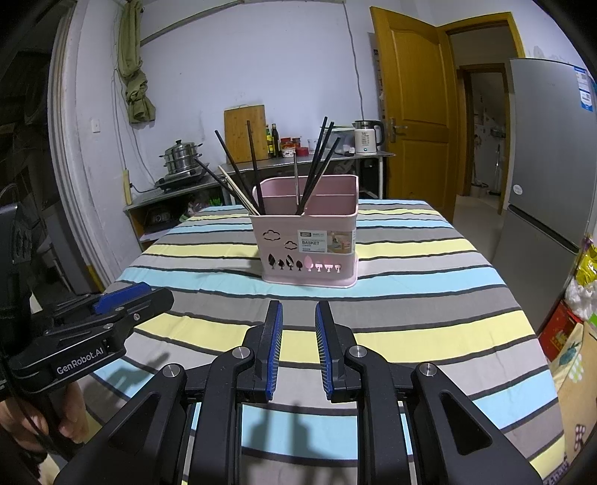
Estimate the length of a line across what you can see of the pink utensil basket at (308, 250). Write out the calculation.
True size ≈ 13.6 cm
Edges: (253, 230), (354, 231)
Apparent size = √((354 − 253)² + (231 − 230)²) = 101 px
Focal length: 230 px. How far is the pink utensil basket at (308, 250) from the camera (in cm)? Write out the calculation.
Distance = focal length × true size ÷ apparent size = 230 × 13.6 ÷ 101 = 31.0 cm
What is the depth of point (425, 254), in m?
0.35
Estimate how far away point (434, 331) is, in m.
0.22
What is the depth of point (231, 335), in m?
0.26
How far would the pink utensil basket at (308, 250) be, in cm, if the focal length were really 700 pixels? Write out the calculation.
Distance = focal length × true size ÷ apparent size = 700 × 13.6 ÷ 101 = 94.3 cm
